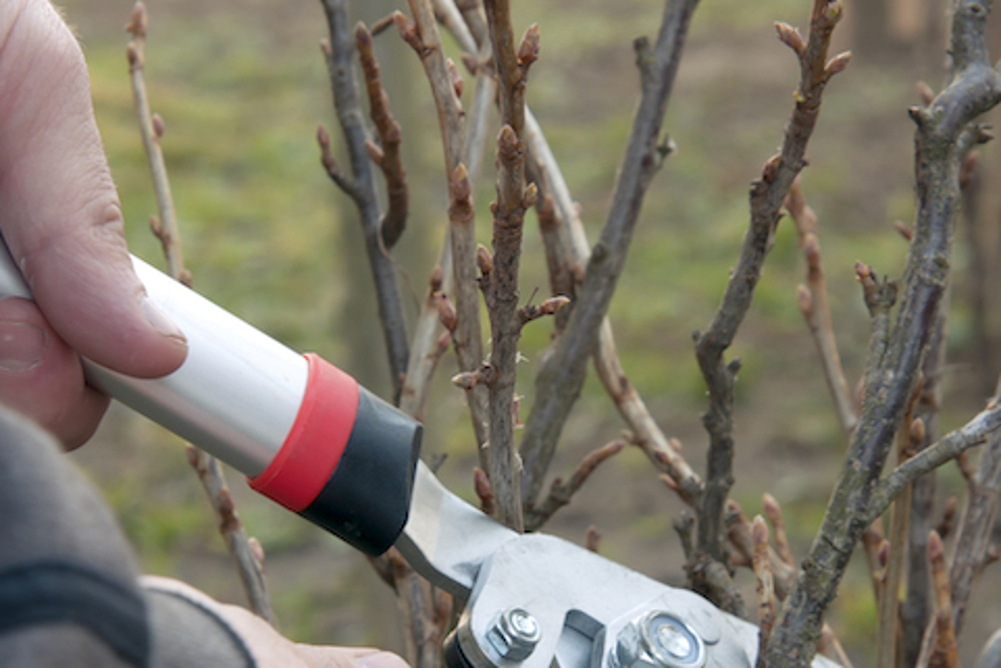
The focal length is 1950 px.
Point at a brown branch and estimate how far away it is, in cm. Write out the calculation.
Location: (175, 265)
Edge pixels: (138, 3), (257, 614)
Size in the image = √((257 − 138)² + (614 − 3)²) = 622 px
Real size ≈ 16.1 cm
Distance = focal length × real size ÷ size in the image = 1950 × 16.1 ÷ 622 = 50.5 cm
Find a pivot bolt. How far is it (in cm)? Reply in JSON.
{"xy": [658, 658], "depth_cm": 43.0}
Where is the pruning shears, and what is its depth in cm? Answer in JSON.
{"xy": [531, 644], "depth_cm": 43.7}
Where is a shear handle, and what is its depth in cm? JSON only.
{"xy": [246, 398], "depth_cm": 43.5}
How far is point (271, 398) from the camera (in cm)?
43.4
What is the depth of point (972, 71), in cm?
41.9
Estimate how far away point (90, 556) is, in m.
0.319
